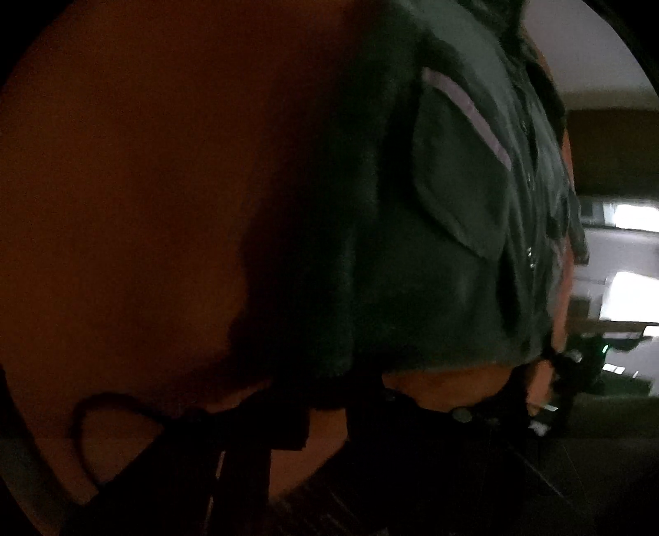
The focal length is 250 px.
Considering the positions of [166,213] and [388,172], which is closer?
[166,213]

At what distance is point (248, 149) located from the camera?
7.7 cm

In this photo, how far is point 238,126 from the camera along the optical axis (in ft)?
0.242

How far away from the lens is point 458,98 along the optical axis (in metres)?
0.113

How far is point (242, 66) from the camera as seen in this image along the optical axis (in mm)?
68

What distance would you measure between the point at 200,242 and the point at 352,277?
0.198 feet

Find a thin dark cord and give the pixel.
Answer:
(78, 431)

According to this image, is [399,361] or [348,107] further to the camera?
[399,361]

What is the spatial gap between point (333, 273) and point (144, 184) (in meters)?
0.077

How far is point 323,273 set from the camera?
0.326 feet

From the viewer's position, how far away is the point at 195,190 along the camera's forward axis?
0.234ft

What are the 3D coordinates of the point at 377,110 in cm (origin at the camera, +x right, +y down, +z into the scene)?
(2.2, -7.3, 9.2)

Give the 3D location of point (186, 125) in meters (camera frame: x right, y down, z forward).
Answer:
(-0.048, -0.052, 0.065)

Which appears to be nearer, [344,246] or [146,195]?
[146,195]

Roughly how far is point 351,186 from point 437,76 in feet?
0.327

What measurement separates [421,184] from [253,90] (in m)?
0.085

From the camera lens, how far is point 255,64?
0.231 ft

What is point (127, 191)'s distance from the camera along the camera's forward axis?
0.060m
